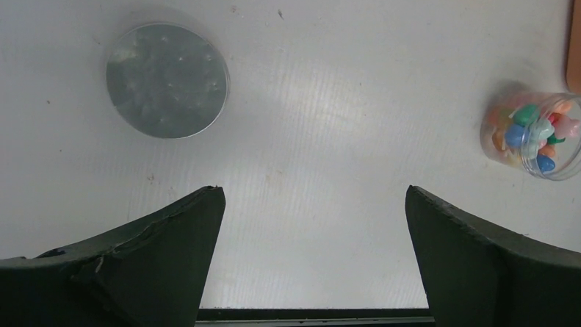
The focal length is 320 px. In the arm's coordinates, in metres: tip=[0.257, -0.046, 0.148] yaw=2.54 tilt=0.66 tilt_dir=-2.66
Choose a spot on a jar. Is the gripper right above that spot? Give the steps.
Jar: pixel (541, 126)
Spot straight below the gripper: (260, 130)
Error right in the picture ≈ 0.250 m
Error up in the picture ≈ 0.000 m
Picture right, in the arm's axes = (cos(yaw), sin(yaw)) = (cos(2.54), sin(2.54)) = (-0.824, 0.566)
Picture up, in the arm's axes = (-sin(yaw), cos(yaw)) = (-0.566, -0.824)
Move = error right · picture right + error up · picture up = 0.250 · (-0.824, 0.566) + 0.000 · (-0.566, -0.824) = (-0.206, 0.141) m
New position = tip + move = (0.257, -0.046) + (-0.206, 0.141) = (0.051, 0.095) m
Length of the move = √((-0.206)² + 0.141²) = 0.250 m
Lined up (within 0.02 m)? 0.250 ≥ 0.02, so no
